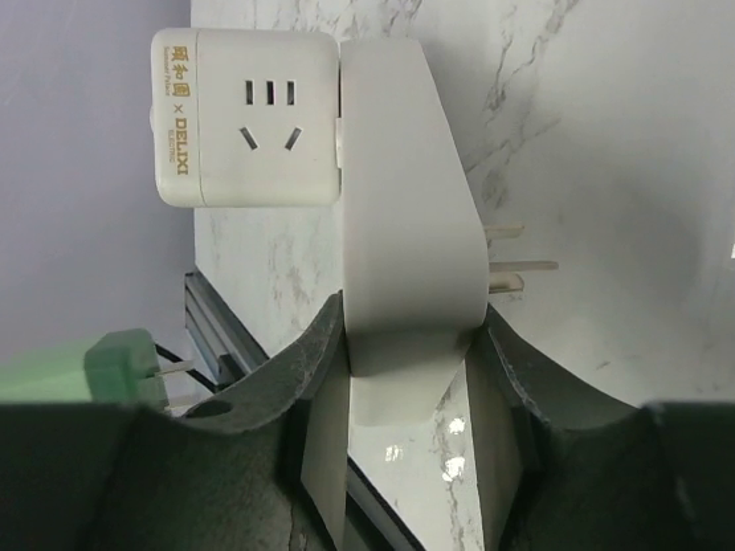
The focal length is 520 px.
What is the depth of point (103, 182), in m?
0.595
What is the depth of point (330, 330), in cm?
11.2
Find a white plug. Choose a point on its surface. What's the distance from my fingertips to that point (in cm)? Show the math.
Where the fingertips would meet: at (414, 306), depth ≈ 14.9 cm
White plug: at (245, 100), depth ≈ 16.3 cm
Ahead = object depth - fingertip depth = 16.3 - 14.9 = 1.4 cm
Right of the fingertips ≈ -5.4 cm
Down from the fingertips ≈ -6.3 cm
Distance = √(ahead² + right² + down²) = √(1.4² + (-5.4)² + (-6.3)²) = 8.4 cm
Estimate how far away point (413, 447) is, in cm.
23.5
